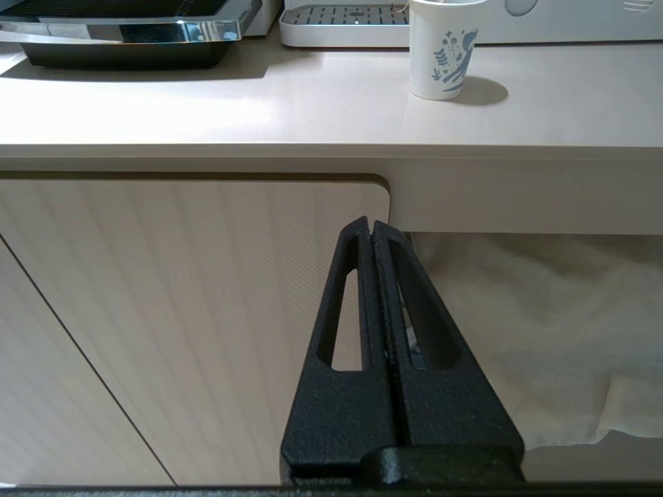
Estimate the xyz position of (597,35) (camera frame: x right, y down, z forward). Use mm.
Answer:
(329, -264, 554)

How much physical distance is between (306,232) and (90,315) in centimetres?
31.7

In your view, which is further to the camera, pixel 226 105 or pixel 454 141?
pixel 226 105

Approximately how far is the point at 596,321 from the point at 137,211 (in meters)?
0.672

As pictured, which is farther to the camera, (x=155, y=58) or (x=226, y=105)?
(x=155, y=58)

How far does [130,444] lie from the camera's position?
2.730 ft

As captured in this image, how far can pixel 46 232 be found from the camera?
47.1 centimetres

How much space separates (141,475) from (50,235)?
0.682 metres

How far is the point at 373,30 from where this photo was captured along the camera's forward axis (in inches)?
21.25

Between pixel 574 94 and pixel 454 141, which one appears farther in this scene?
pixel 574 94

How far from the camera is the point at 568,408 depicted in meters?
0.730

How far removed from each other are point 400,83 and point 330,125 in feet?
0.391

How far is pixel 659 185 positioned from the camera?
0.409 metres

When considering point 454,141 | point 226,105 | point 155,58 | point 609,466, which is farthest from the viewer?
point 609,466

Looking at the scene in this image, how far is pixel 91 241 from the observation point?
47.7 centimetres

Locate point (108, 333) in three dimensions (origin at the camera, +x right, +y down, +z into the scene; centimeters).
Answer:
(-29.4, 11.1, 58.8)

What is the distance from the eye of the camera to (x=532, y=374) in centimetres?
73.3

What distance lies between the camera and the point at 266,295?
1.706 feet

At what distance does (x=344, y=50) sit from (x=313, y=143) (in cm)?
22.8

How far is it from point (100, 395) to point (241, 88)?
1.766 ft

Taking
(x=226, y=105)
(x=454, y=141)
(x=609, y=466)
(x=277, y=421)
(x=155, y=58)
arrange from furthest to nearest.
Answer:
(x=609, y=466), (x=277, y=421), (x=155, y=58), (x=226, y=105), (x=454, y=141)

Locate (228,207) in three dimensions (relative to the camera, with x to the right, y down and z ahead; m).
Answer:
(-0.100, -0.040, 0.435)

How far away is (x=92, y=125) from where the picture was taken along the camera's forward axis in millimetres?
426
